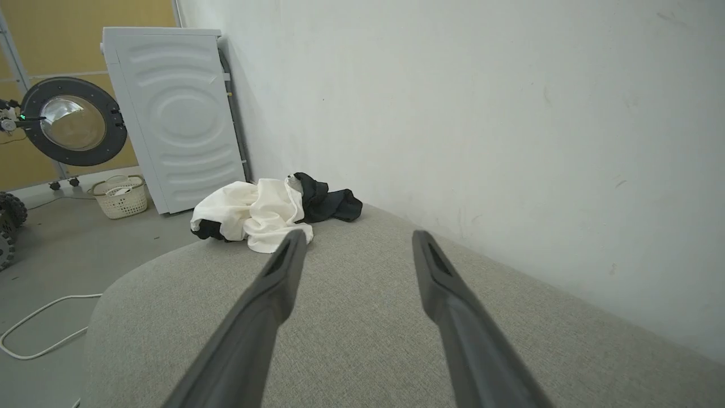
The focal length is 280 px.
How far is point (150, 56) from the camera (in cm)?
122.7
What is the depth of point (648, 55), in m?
0.306
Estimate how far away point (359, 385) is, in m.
0.232
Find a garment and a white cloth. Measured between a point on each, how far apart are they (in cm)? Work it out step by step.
Garment: at (336, 204), depth ≈ 55.4 cm
White cloth: at (257, 211), depth ≈ 46.3 cm
Gap across the image ≈ 12.3 cm
Depth gap = 55.4 − 46.3 = 9.1 cm
Straight-line distance = √(gap across the image² + depth gap²) = √(12.3² + 9.1²) = 15.3 cm
